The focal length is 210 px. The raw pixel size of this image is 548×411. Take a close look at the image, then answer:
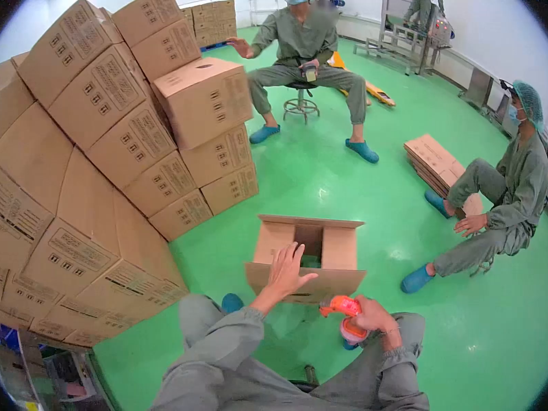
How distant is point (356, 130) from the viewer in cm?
146.2

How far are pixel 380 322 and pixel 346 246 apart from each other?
361 mm

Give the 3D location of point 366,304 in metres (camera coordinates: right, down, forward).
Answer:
(0.230, 0.244, 0.444)

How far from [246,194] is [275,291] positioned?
0.838m

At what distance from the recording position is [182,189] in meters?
0.946

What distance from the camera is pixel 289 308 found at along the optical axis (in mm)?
872

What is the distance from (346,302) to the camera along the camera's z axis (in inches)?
18.93

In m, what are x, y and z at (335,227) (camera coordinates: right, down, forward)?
(0.231, 0.082, 0.763)

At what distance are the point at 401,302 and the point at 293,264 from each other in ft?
2.529

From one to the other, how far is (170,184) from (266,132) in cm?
98.7

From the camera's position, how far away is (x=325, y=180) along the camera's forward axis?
55.69 inches

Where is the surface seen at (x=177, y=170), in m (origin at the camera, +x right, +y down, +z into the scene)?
(-0.430, -0.157, 0.863)

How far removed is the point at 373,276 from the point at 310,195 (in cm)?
62.8

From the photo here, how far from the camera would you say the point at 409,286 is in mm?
863

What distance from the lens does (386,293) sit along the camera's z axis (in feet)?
2.925

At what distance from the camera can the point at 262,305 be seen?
451mm

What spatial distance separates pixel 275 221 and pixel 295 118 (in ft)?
4.460

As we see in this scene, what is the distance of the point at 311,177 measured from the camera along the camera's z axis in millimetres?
1441
